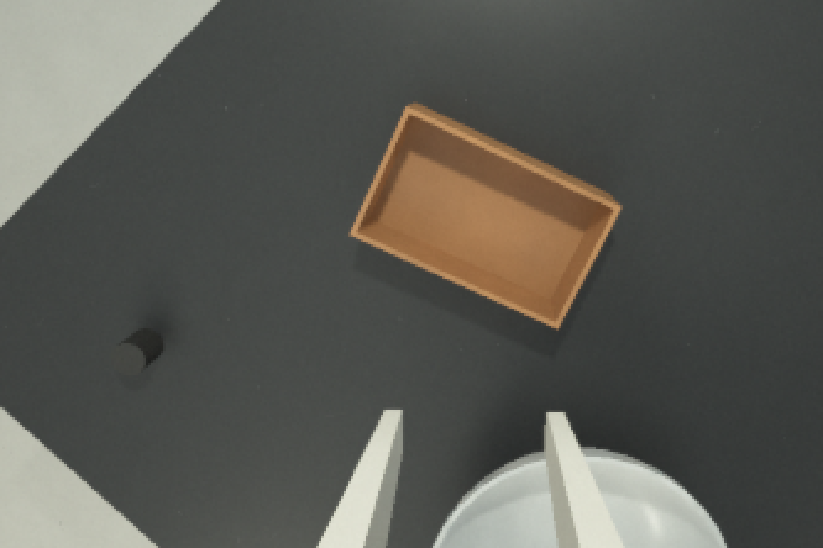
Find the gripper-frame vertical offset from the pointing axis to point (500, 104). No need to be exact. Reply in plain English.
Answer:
53 millimeters up relative to the gripper axis.
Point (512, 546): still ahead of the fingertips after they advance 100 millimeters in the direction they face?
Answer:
Yes.
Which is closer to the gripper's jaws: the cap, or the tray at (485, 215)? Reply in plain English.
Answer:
It's the tray that's closer.
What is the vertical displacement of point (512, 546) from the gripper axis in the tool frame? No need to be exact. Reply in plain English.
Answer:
Roughly 233 millimeters down.
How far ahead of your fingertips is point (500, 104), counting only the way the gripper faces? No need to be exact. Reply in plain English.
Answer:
Approx. 257 millimeters.
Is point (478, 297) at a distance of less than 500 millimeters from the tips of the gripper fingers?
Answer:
Yes.
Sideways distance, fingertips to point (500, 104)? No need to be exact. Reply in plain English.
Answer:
13 millimeters right.
